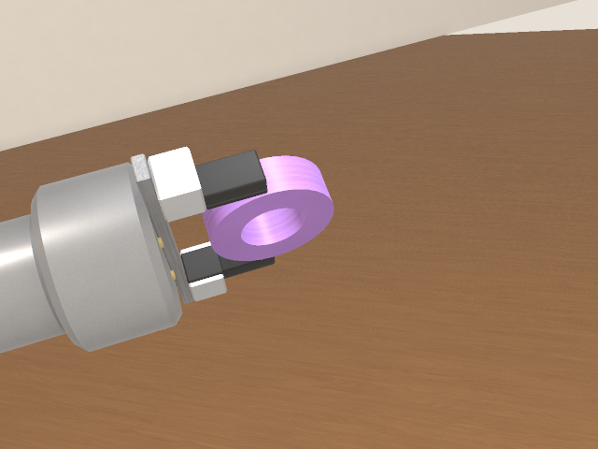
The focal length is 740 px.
The difference in camera distance, the spot at <156, 418> minus the spot at <108, 336>, is 140.0 centimetres.
Checking the spot at <377, 294> against the spot at <4, 319>, the farther from the camera turns out to be the spot at <377, 294>.
The real-world distance between the spot at <259, 245> and the spot at <208, 206> is approximately 5.1 centimetres.
The spot at <208, 206> sits 32.3 centimetres from the camera.
The depth of the spot at <259, 245> is 36.6 centimetres.
The real-world distance between the spot at <126, 178> and the spot at <4, 319> is approximately 7.9 centimetres.
